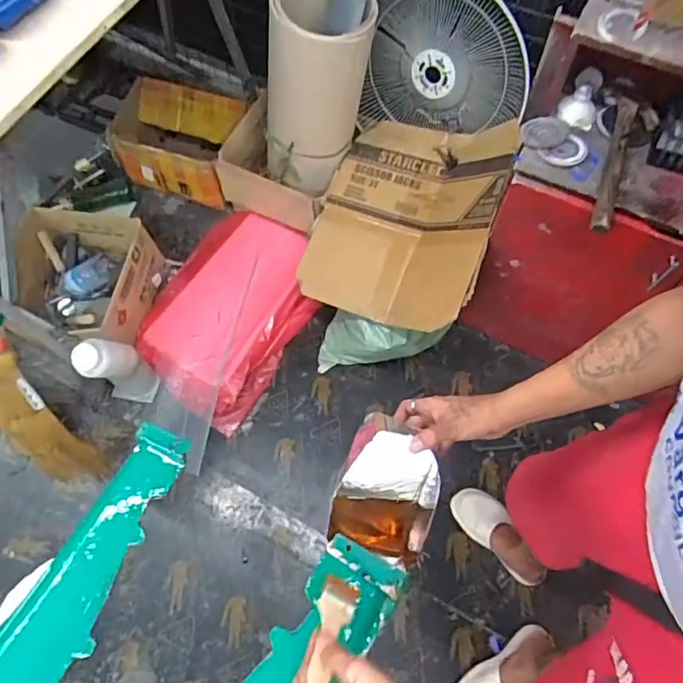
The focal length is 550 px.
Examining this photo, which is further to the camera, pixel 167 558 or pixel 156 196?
pixel 156 196

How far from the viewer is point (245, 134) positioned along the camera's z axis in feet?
5.48

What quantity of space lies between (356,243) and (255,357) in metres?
0.43

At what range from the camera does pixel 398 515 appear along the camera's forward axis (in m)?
0.74

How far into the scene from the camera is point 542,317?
1.37m

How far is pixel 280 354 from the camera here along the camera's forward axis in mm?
1578

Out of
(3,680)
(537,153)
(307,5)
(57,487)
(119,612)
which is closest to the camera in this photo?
(3,680)

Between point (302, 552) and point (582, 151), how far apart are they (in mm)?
1125

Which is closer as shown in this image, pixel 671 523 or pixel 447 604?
pixel 671 523

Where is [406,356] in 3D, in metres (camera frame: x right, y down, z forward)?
(0.176, 0.039, 1.479)

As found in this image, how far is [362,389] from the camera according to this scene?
1.56 metres

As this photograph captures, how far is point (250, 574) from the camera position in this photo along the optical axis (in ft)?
4.57

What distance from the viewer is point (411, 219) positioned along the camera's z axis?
57.26 inches

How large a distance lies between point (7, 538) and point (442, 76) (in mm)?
1626

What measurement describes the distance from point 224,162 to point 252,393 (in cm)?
66.8

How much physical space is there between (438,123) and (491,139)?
0.17m

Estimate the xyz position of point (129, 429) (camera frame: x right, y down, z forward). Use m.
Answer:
(-0.593, 0.247, 1.536)

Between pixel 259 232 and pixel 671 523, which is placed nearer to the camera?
pixel 671 523

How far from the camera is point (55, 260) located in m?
1.63

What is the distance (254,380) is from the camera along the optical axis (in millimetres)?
1549

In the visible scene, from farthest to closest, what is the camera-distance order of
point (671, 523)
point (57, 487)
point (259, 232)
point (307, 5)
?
point (259, 232) → point (57, 487) → point (307, 5) → point (671, 523)

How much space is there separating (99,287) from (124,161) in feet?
1.43

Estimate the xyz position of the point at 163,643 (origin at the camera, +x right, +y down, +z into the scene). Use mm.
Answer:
(-427, 726, 1317)
